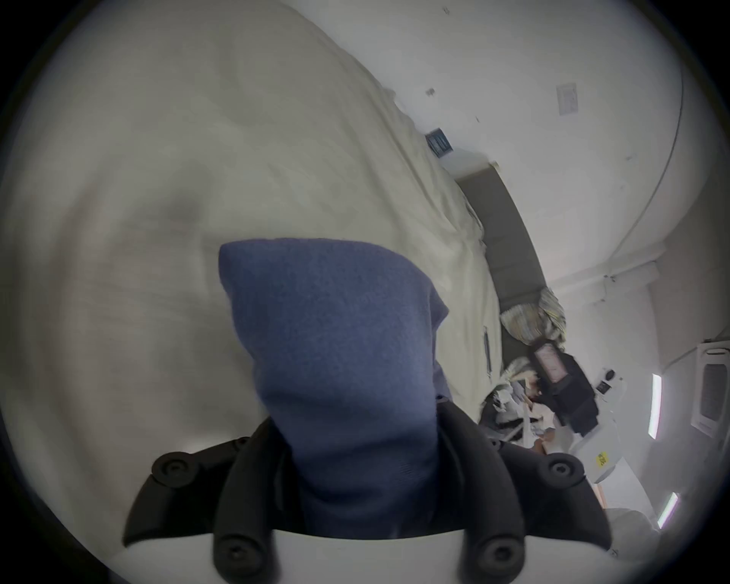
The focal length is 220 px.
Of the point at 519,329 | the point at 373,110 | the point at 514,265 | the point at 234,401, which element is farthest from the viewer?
the point at 514,265

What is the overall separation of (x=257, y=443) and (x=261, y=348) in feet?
0.118

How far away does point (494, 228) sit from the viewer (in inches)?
38.09

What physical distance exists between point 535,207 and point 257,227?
7.316 ft

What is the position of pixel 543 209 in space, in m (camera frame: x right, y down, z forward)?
(1.674, -0.780, 1.483)

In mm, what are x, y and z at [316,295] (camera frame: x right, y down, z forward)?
(-15, 1, 65)

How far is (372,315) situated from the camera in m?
0.068

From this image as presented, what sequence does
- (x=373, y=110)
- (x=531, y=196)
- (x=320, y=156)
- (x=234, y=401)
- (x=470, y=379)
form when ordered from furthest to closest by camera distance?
(x=531, y=196)
(x=470, y=379)
(x=373, y=110)
(x=320, y=156)
(x=234, y=401)

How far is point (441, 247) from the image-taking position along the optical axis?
41.1 centimetres

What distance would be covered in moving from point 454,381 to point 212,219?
1.286ft

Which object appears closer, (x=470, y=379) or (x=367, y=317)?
(x=367, y=317)

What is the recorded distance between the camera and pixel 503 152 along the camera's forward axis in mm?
990

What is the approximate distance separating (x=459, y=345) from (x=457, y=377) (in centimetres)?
6.4

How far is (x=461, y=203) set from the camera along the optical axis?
895 millimetres

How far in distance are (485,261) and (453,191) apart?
1.223ft

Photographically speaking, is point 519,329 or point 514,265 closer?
point 519,329

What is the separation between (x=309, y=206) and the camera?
15.1 cm

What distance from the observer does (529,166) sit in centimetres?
105.2

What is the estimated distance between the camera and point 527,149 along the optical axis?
91.8cm

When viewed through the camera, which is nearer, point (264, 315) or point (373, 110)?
point (264, 315)

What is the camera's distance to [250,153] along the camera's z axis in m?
0.114

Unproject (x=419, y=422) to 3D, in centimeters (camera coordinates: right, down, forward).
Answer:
(1.8, 4.5, 6.4)
